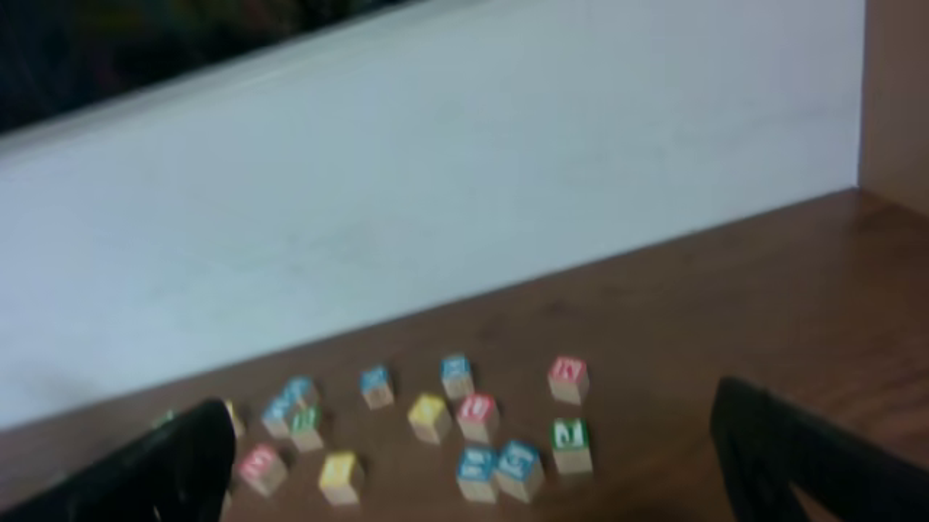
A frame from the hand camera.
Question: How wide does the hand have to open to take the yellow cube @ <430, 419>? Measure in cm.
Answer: approx. 4.2 cm

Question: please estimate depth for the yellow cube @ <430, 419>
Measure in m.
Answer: approx. 0.464 m

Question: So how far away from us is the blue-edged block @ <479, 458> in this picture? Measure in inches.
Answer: approx. 16.1 in

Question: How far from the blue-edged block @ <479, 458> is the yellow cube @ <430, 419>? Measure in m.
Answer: approx. 0.073 m

